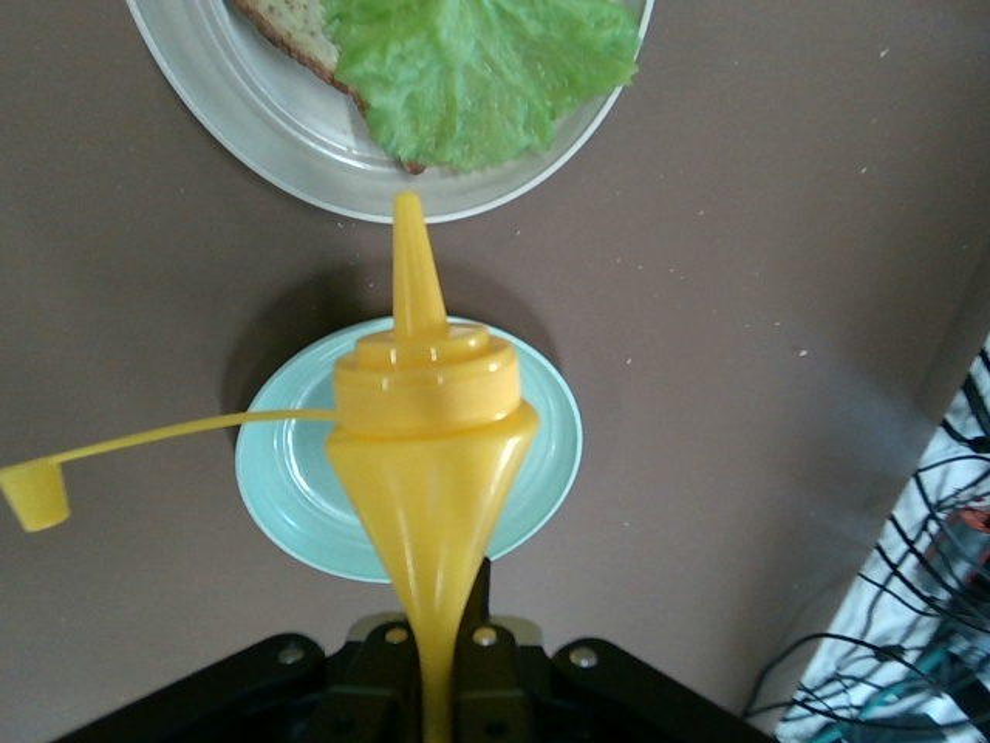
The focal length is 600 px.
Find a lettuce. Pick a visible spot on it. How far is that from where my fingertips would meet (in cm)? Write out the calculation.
Where the fingertips would meet: pixel (459, 592), depth ≈ 16.4 cm
Lettuce: pixel (466, 84), depth ≈ 23.3 cm
Ahead = object depth − fingertip depth = 23.3 − 16.4 = 6.9 cm
Right of the fingertips ≈ -0.2 cm
Down from the fingertips ≈ -17.3 cm
Total distance = √(ahead² + right² + down²) = √(6.9² + (-0.2)² + (-17.3)²) = 18.6 cm
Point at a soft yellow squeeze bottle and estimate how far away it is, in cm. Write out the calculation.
Location: (427, 445)
Opposite edges: (327, 441), (506, 491)
Size in pixels = √((506 − 327)² + (491 − 441)²) = 186 px
Physical size ≈ 3.8 cm
Distance = focal length × physical size / size in pixels = 600 × 3.8 / 186 = 12.3 cm
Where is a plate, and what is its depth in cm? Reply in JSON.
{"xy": [286, 124], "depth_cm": 25.0}
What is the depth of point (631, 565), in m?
0.479
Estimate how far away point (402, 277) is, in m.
0.122
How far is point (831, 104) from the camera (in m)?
0.307
